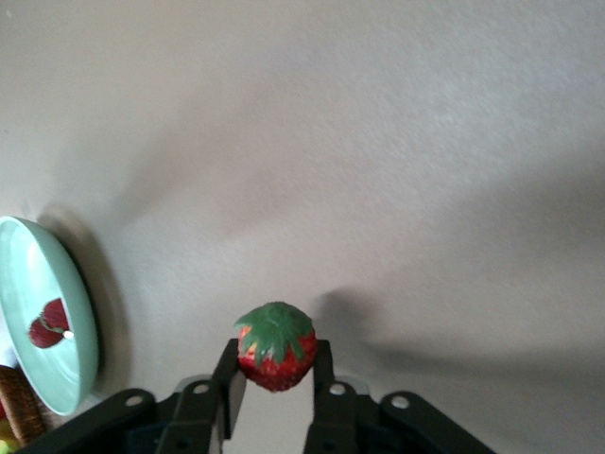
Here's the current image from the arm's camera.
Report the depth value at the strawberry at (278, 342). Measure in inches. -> About 5.2 in.
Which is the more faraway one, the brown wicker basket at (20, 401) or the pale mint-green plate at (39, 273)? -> The farther one is the brown wicker basket.
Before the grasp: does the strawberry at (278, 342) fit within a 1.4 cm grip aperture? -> No
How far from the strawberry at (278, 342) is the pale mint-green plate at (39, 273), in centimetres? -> Around 36.3 cm, point to point.
